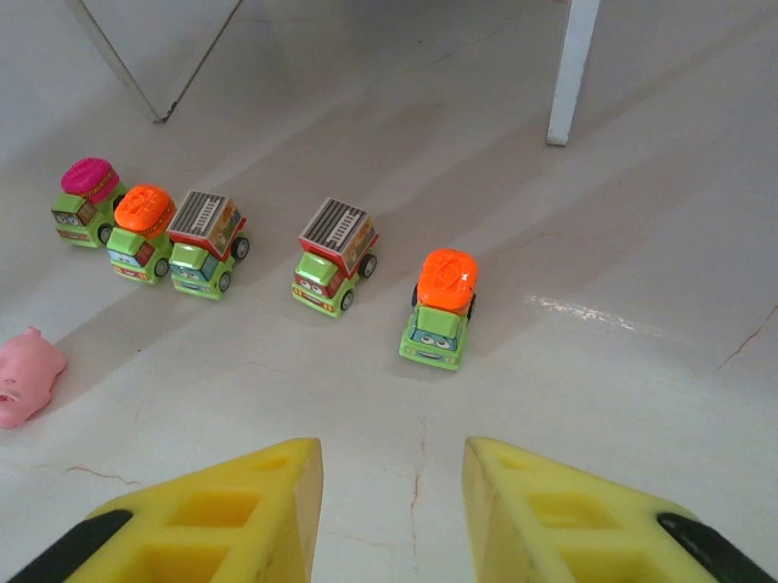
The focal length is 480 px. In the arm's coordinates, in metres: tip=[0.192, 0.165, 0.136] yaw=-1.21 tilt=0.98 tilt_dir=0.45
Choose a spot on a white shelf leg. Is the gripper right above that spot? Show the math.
White shelf leg: pixel (571, 74)
Where the gripper would land: (431, 513)
Gap right in the picture ≈ 0.082 m
Gap up in the picture ≈ 0.197 m
Picture right, in the arm's axes = (cos(yaw), sin(yaw)) = (cos(-1.21), sin(-1.21)) = (0.353, -0.936)
Picture up, in the arm's axes = (-sin(yaw), cos(yaw)) = (0.936, 0.353)
Move = gap right × picture right + gap up × picture up = 0.082 × (0.353, -0.936) + 0.197 × (0.936, 0.353) = (0.213, -0.007) m
Goal = tip + move = (0.192, 0.165) + (0.213, -0.007) = (0.405, 0.158) m
Distance to move = √(0.213² + (-0.007)²) = 0.213 m
Lined up (within 0.02 m)? 0.213 ≥ 0.02, so no
